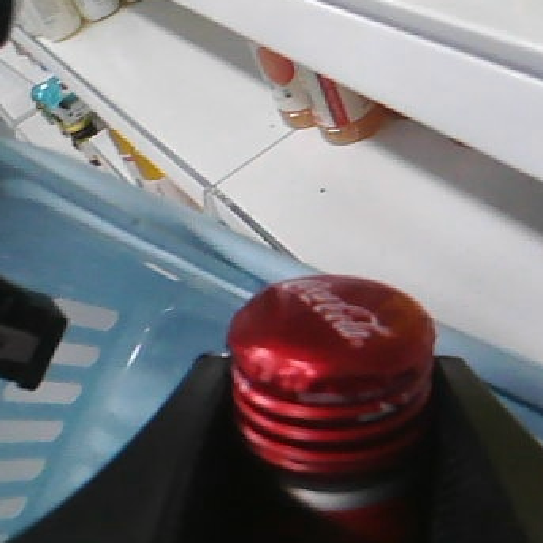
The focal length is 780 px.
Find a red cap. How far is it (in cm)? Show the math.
Pixel: (331, 350)
Edges: (233, 375), (429, 375)
Size in pixels = 429 - 233 = 196 px
Actual size ~ 2.5 cm
Depth = focal length * actual size / size in pixels = 780 * 2.5 / 196 = 9.9 cm
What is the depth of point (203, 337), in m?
0.36
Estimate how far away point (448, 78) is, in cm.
26.5
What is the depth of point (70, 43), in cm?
106.9
